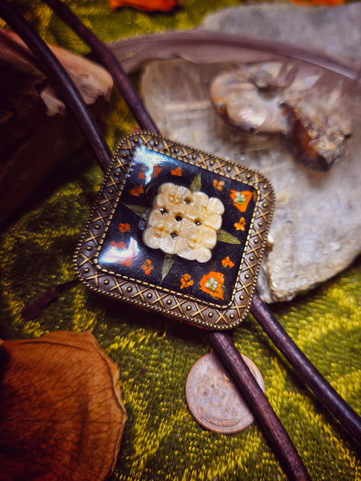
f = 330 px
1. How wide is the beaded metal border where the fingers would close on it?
about 39 mm
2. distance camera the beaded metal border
about 76 mm
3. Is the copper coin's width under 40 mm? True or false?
true
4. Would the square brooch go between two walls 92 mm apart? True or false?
true
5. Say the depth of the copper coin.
about 79 mm
